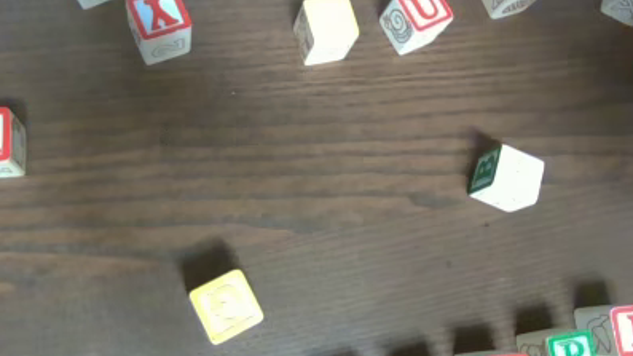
(1) Suppose the image were accidentally flipped horizontally. Would the yellow block at [227, 308] then show up to the left or right of the pale cube at [511, 170]?
Solution: right
(2) If a crop mistakenly cut the pale cube at [511, 170] out of the photo, which half was removed, left or right?
Solution: right
